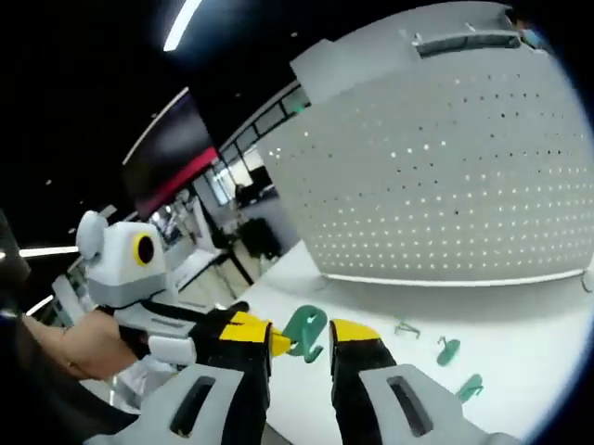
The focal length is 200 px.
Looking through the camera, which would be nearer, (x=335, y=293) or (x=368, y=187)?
(x=368, y=187)

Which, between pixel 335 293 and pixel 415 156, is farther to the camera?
pixel 335 293

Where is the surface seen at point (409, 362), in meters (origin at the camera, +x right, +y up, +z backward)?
(0.161, -0.196, -0.207)

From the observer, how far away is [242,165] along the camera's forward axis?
5.06 m

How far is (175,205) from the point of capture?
4.05 metres

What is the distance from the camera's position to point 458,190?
205mm

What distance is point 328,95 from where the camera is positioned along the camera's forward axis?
2340mm

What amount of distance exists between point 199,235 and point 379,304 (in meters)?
0.85

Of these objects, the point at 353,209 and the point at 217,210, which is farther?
the point at 217,210

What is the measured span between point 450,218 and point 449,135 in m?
0.12

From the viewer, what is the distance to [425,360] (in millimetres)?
195

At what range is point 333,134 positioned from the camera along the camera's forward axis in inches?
11.16

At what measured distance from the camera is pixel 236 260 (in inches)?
37.92

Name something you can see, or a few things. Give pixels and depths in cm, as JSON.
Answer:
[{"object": "white pegboard mounting plate", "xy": [445, 186], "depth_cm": 21.6}, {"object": "small green hook", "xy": [303, 332], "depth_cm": 12.1}]

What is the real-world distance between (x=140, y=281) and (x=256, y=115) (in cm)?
482.3

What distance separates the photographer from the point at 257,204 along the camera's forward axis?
2.74 metres

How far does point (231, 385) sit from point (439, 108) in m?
0.31

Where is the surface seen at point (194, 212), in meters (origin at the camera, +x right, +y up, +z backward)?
(-0.495, 0.077, -0.821)
